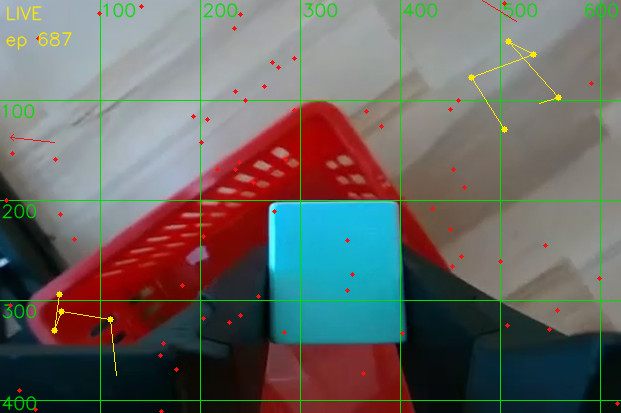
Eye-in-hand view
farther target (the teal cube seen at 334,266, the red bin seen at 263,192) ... The red bin
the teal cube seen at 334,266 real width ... 1.1 inches
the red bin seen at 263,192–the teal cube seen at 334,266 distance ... 3.3 inches
